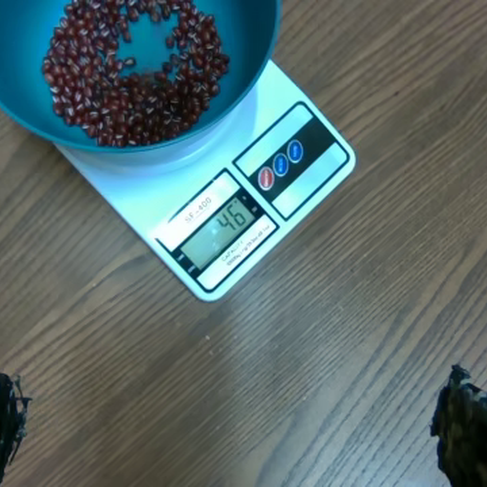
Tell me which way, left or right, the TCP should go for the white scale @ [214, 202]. Confirmed: left.
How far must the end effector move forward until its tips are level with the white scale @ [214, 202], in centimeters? The white scale @ [214, 202]: 21.0 centimeters.
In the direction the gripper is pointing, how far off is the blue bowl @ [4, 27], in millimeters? About 209 millimeters, forward only.
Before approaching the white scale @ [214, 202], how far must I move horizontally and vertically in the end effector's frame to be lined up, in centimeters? Move 1.2 centimeters to the left and 3.4 centimeters down.
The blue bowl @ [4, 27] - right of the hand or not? no
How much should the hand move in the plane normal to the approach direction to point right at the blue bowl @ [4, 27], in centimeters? In the gripper's own frame, pointing the fingers straight at the blue bowl @ [4, 27] calls for a shift of 13.1 centimeters to the left and 7.4 centimeters up.
